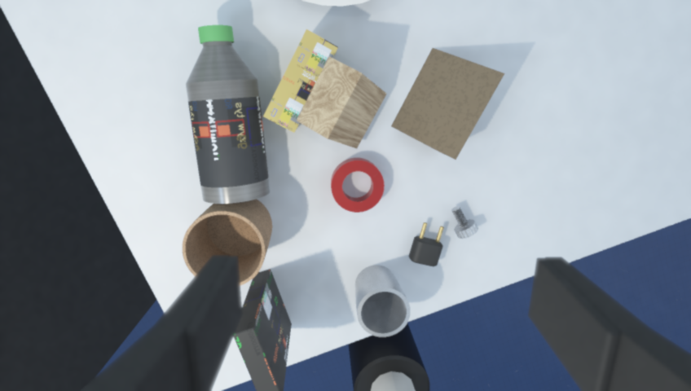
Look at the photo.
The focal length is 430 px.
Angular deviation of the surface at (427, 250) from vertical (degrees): 90
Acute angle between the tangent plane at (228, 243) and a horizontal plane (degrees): 0
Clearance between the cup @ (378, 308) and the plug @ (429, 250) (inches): 1
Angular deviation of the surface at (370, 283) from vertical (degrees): 2
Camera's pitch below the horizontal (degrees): 76
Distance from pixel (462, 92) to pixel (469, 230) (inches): 6
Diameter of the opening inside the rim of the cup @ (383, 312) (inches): 2
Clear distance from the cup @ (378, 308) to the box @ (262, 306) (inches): 3
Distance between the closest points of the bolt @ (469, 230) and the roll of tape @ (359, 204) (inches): 3
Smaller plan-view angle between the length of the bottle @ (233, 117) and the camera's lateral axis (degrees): 86
